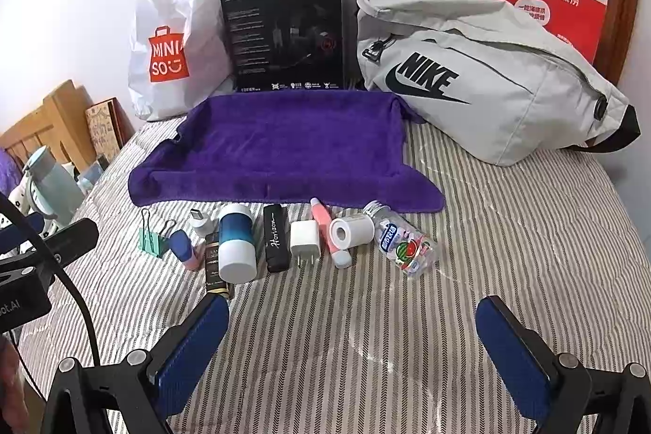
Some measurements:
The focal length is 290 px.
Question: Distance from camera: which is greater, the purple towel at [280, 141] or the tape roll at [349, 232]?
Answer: the purple towel

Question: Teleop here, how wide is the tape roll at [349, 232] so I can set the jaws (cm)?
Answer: 2.8 cm

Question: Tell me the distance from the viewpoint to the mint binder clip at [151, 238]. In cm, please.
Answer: 27.4 cm

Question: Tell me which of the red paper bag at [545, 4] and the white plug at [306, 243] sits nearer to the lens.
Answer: the white plug

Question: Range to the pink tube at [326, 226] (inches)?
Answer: 11.2 in

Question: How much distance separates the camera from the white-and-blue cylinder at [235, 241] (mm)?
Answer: 248 mm

